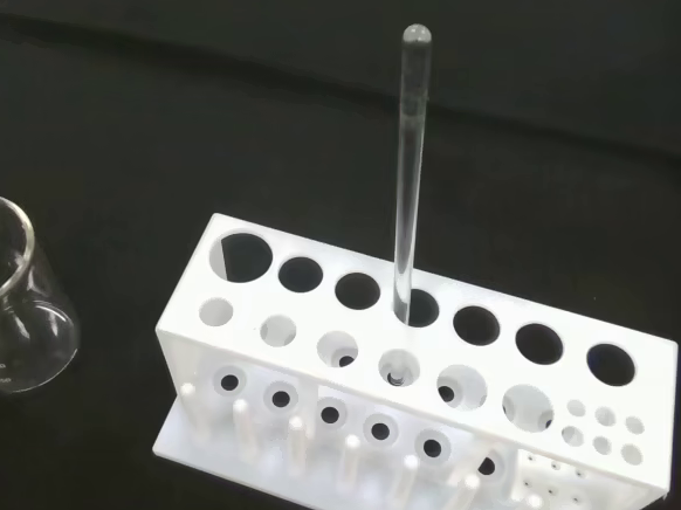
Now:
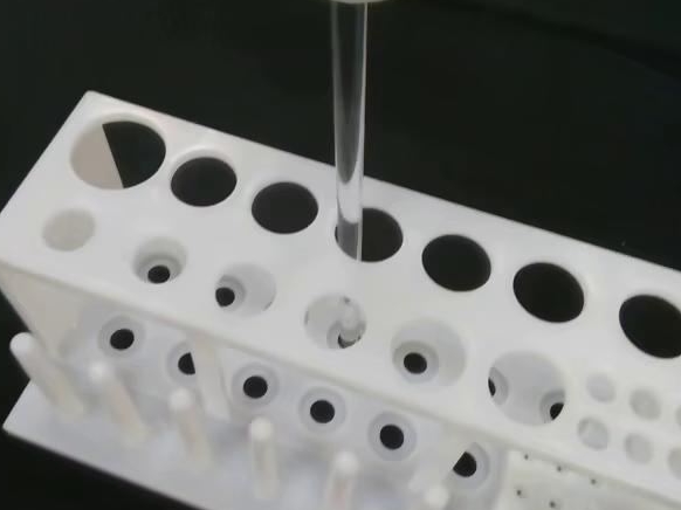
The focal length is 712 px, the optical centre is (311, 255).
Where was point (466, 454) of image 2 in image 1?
[487, 458]
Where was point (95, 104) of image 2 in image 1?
[221, 223]
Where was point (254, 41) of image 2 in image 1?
[306, 147]
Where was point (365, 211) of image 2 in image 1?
[412, 291]
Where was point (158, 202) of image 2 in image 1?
[272, 290]
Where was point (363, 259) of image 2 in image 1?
[410, 324]
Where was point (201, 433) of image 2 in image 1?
[304, 447]
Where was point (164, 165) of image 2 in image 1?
[273, 264]
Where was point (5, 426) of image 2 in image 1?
[153, 449]
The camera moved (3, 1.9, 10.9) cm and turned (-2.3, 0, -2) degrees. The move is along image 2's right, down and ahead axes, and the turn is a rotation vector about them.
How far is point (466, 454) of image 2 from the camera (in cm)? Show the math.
Same point in image 1: (487, 458)
Lens distortion: small
Corrected for the turn = (487, 458) rotated by (2.3, 0, 2) degrees = (478, 433)
Shift in y = 433 - 454 = -21 px
Pixels from centre = 433 - 255 = 178 px
Depth = (focal length * move down - pixels from centre * move ahead) / shift = (712 * 1.9 - 178 * 10.9) / (-21) = (1352.8 - 1940.2) / (-21) = -587.4 / (-21) = 28.0 cm
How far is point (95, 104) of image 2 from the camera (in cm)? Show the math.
Same point in image 1: (221, 223)
Lens distortion: small
Corrected for the turn = (221, 223) rotated by (2.3, 0, 2) degrees = (222, 191)
Shift in x = 222 - 95 = 127 px
Pixels from centre = 222 - 311 = -89 px
Depth = (focal length * move right - pixels from centre * move ahead) / shift = (712 * 3 - (-89) * 10.9) / 127 = (2136 - (-970.1)) / 127 = 3106.1 / 127 = 24.5 cm
